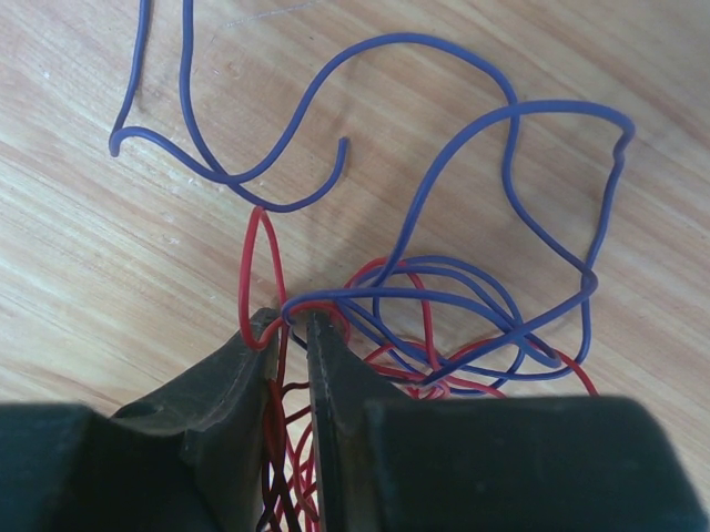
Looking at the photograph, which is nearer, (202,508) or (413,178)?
(202,508)

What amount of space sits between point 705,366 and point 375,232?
0.103m

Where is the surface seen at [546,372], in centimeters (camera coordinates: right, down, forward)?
(5.9, 3.3, 15.3)

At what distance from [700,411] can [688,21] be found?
0.381ft

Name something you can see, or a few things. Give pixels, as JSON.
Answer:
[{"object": "blue wire", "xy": [475, 128]}]

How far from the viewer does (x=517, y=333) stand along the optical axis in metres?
0.142

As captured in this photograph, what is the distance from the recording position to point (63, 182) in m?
0.130

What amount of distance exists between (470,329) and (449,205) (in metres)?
0.042

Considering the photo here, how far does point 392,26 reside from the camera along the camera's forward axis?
10.2 centimetres

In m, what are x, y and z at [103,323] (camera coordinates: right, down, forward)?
(-0.089, 0.020, 0.161)

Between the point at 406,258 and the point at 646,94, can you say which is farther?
the point at 406,258

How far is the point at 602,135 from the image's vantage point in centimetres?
11.1

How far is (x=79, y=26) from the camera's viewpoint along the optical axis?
106mm

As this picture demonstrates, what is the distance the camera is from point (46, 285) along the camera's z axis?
15.4cm

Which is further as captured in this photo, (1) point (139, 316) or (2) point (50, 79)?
(1) point (139, 316)

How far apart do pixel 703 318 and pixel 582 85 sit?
76mm

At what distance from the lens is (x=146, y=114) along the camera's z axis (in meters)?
0.117

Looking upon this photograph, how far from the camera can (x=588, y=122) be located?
110mm
